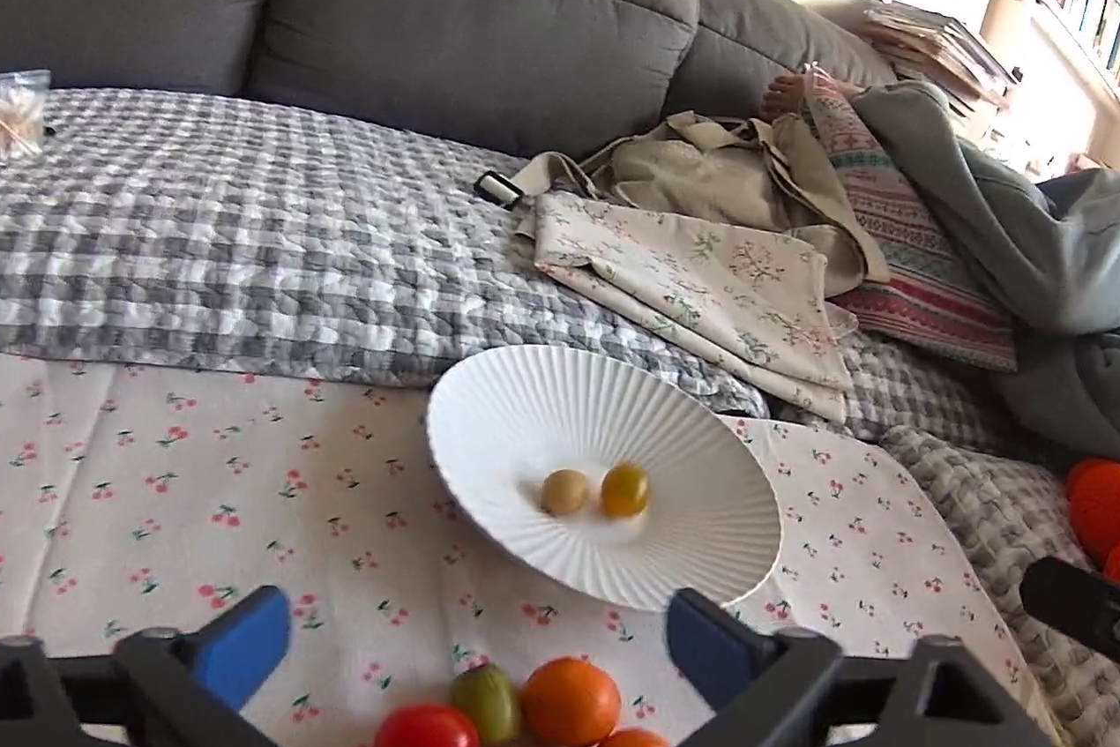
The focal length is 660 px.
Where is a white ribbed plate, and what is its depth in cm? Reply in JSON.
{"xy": [513, 415], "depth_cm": 40.1}
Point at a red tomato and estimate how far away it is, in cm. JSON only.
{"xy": [421, 737], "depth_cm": 22.2}
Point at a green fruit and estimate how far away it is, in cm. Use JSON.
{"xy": [484, 694], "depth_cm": 24.9}
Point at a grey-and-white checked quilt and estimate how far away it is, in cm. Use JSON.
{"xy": [205, 232], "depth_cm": 40.0}
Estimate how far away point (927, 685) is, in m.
0.068
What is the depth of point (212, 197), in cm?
43.3
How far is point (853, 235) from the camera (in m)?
0.599
